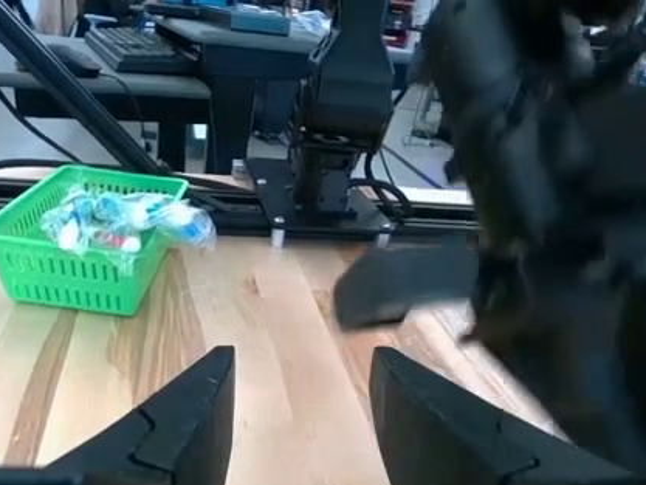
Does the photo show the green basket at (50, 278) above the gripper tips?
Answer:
yes
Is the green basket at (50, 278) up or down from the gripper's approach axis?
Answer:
down
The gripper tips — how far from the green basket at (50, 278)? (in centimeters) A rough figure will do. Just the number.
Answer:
27
